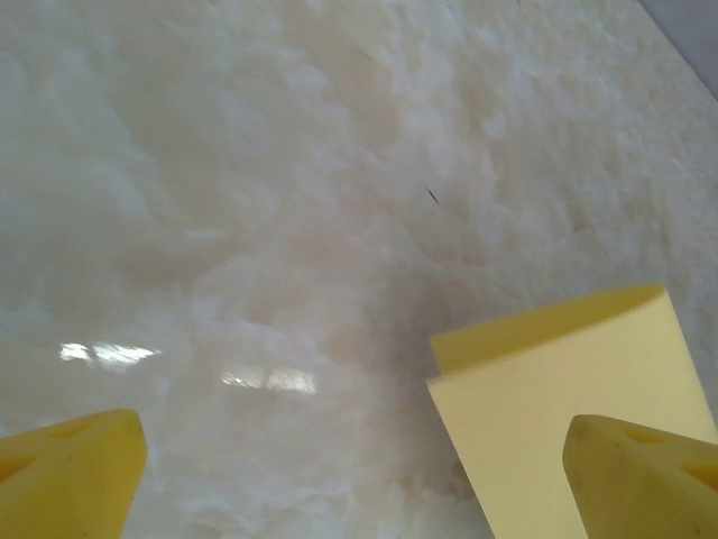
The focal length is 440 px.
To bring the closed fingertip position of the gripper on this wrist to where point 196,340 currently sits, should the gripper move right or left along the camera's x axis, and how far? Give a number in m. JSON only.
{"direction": "left", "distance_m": 0.057}

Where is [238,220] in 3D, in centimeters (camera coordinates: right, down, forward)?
(-4.4, -2.0, 17.2)

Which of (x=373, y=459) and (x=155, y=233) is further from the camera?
(x=373, y=459)

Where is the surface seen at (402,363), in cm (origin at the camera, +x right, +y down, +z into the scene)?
(2.5, 4.4, 21.5)

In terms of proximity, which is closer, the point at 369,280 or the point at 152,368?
the point at 152,368

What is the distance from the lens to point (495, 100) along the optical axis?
27.5cm

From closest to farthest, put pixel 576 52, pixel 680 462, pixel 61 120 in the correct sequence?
pixel 680 462, pixel 61 120, pixel 576 52

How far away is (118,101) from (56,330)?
3.09 inches

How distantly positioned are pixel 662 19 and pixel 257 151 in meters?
0.513

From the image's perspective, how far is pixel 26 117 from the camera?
134 millimetres

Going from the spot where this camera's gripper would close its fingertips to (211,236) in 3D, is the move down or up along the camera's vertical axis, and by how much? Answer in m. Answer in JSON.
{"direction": "up", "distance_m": 0.048}

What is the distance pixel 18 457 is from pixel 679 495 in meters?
0.101

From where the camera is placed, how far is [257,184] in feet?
0.581

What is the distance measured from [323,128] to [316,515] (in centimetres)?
16.6

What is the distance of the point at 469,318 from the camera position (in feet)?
0.805

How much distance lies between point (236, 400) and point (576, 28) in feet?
1.222

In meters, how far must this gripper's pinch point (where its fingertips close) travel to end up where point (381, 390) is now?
0.115

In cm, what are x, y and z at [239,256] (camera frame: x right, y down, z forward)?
(-4.3, -0.6, 17.1)

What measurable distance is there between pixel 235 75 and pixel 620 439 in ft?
0.568

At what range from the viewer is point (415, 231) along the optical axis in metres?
0.226

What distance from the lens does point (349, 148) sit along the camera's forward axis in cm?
20.5

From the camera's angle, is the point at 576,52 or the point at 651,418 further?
the point at 576,52

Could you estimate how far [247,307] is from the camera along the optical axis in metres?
0.172

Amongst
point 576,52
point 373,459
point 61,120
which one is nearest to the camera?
point 61,120

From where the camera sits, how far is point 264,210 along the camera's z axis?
0.584 feet

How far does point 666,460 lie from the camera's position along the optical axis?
70 mm

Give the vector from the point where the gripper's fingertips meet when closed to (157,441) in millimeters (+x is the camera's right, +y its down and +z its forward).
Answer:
(-67, 23, 56)
